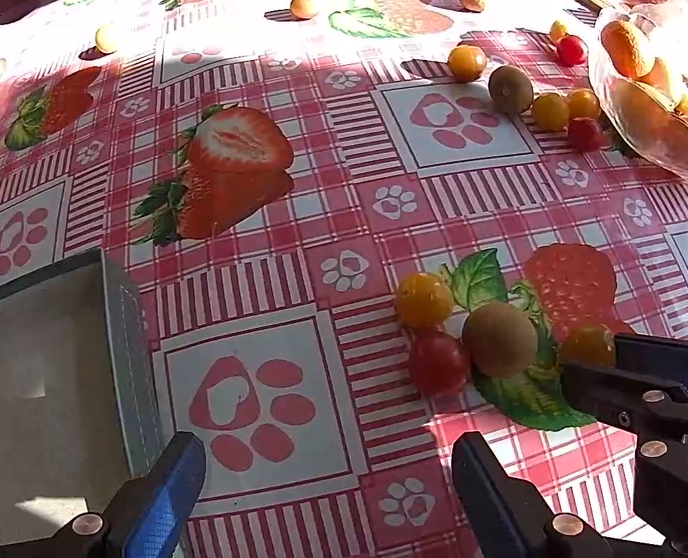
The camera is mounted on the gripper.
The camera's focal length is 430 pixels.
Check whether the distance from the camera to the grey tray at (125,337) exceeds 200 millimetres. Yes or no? No
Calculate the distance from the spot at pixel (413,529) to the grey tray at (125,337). Roughly 125 millimetres
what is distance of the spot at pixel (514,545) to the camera Roughly 67 millimetres
